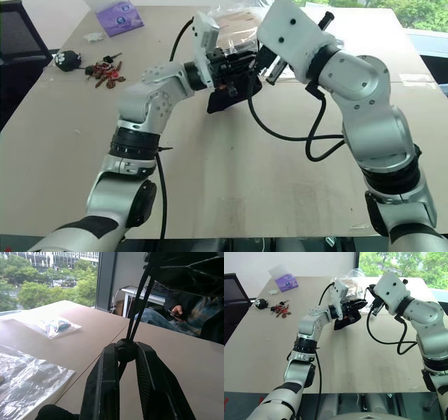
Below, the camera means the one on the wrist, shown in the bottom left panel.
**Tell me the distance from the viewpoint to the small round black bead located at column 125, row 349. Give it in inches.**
about 3.7 in

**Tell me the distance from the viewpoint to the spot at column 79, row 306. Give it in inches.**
about 26.2 in

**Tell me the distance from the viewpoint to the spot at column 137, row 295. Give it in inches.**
about 3.7 in

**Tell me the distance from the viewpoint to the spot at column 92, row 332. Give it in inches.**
about 17.6 in

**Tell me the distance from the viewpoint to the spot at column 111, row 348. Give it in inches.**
about 3.5 in

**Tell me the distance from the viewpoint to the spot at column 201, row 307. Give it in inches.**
about 33.3 in

